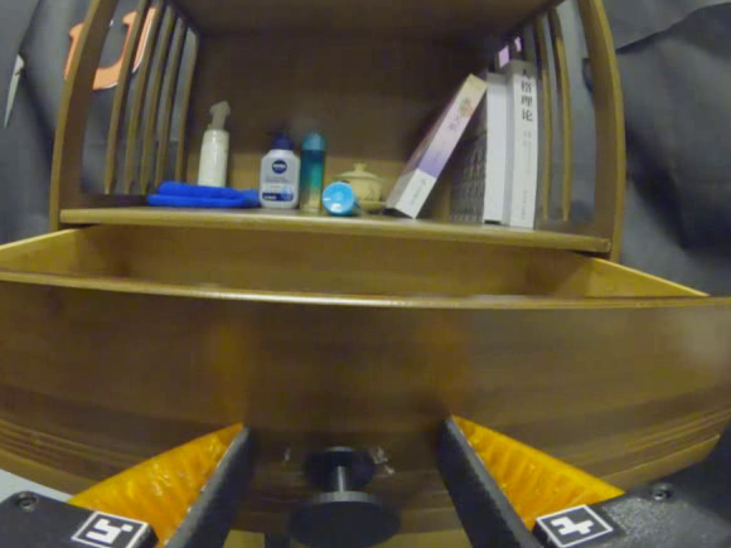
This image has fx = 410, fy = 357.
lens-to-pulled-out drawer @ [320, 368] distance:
13 centimeters
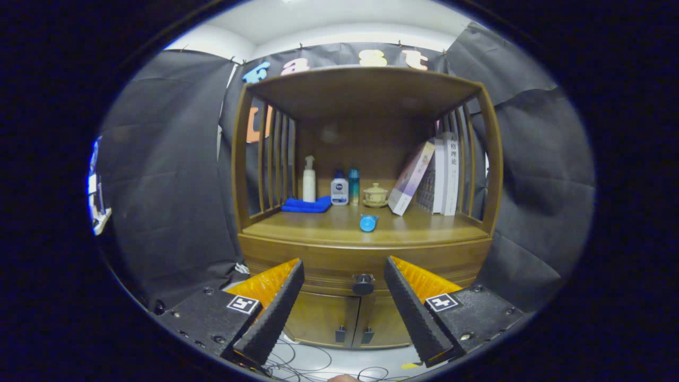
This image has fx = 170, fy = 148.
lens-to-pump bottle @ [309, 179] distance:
59 centimeters
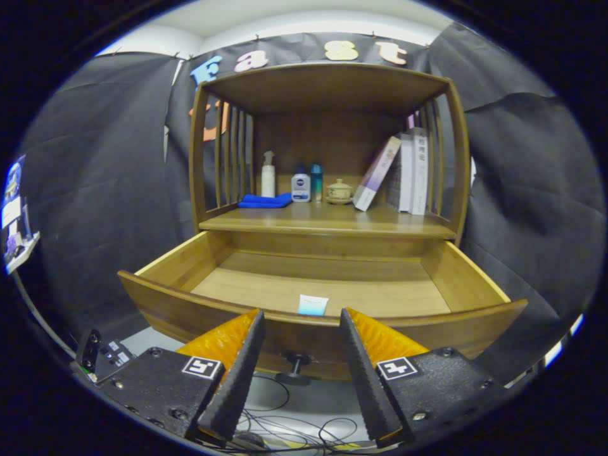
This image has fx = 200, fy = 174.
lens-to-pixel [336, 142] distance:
62 centimeters
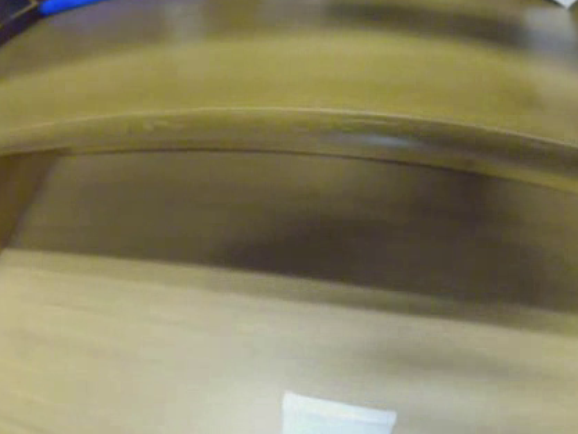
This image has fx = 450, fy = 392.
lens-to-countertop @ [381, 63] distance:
14 centimeters
